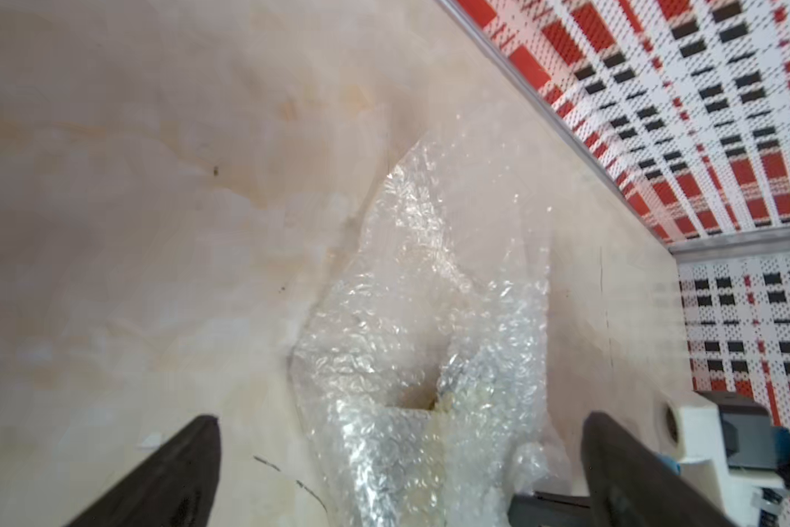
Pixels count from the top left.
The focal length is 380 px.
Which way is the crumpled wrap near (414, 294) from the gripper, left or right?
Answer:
Right.
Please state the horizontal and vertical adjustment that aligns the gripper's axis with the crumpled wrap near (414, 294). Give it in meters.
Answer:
Right 0.013 m; down 0.062 m.
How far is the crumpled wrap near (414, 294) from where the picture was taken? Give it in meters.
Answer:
0.243 m.
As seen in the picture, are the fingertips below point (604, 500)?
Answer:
No.
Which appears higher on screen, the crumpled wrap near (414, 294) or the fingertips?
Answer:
The crumpled wrap near (414, 294).
